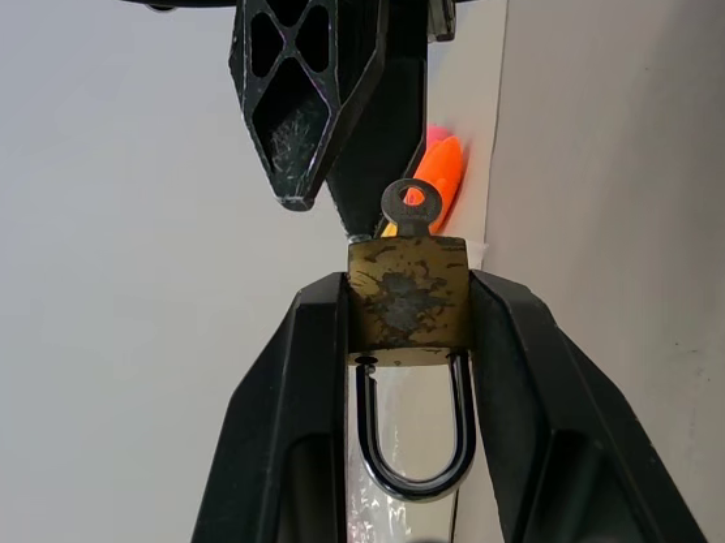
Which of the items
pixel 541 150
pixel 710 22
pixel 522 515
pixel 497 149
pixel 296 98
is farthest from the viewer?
pixel 497 149

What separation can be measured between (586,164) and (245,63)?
247 millimetres

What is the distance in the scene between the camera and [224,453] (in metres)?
0.06

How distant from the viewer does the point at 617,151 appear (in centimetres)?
25.8

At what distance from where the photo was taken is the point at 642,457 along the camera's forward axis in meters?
0.06

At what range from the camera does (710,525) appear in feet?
0.49

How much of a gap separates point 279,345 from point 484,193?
1.326 feet

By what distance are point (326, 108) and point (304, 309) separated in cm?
3.6

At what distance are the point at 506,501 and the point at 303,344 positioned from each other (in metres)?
0.04

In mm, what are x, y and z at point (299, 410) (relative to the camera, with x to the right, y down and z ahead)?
(-8, 17, 63)

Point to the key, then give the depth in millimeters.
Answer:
(411,203), 103 millimeters

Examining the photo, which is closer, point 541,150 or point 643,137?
point 643,137

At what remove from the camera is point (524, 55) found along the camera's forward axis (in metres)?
0.45

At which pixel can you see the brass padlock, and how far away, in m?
[406, 309], 0.094 m

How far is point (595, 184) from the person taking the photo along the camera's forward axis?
0.27m

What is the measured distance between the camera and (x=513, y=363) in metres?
0.07

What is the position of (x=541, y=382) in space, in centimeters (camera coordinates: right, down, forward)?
(2.3, 1.4, 6.6)

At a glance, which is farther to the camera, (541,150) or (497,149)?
(497,149)

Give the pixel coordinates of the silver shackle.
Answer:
[414,431]

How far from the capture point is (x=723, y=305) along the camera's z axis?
0.17m
